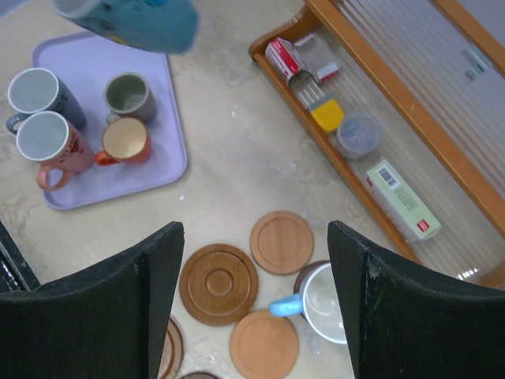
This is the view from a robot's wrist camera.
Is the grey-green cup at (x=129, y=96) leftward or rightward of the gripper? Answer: left
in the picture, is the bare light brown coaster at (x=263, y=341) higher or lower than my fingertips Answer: Lower
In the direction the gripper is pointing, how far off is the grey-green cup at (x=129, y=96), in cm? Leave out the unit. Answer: 34.8
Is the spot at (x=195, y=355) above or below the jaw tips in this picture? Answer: Below
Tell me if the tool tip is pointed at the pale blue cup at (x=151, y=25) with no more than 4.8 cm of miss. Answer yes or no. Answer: No
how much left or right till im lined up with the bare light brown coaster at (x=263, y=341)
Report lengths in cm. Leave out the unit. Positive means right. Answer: +0.9
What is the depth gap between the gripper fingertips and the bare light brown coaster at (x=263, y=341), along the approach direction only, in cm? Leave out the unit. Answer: 2.2
